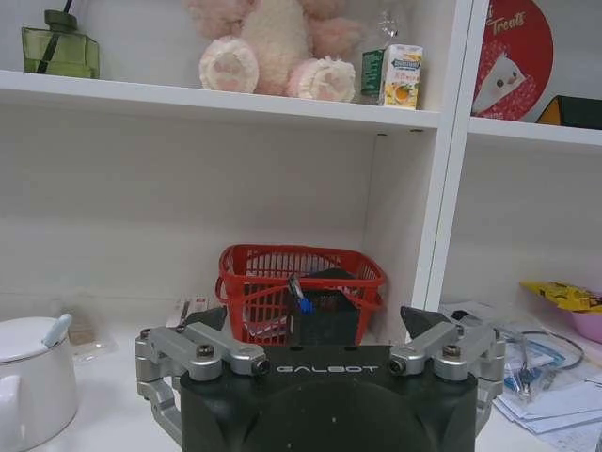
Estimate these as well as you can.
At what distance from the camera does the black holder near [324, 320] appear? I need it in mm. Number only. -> 425
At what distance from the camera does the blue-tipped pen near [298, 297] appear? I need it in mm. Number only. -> 458
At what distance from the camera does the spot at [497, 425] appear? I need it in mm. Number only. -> 416
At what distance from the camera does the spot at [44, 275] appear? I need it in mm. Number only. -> 646
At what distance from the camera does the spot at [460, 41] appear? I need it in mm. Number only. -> 405
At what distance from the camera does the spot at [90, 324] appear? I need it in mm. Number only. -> 538
